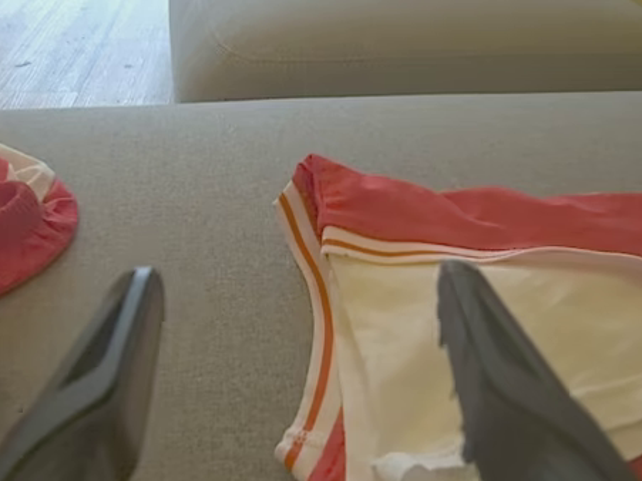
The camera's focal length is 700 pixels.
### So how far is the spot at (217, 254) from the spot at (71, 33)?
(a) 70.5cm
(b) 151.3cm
b

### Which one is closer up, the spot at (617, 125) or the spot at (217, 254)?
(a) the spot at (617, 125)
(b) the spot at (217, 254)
b

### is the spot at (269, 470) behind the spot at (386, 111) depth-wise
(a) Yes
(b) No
b

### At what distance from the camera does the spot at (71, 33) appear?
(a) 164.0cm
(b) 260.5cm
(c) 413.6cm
a

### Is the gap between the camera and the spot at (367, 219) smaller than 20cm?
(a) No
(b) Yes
a

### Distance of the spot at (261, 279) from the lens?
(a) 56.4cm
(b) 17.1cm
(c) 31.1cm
c

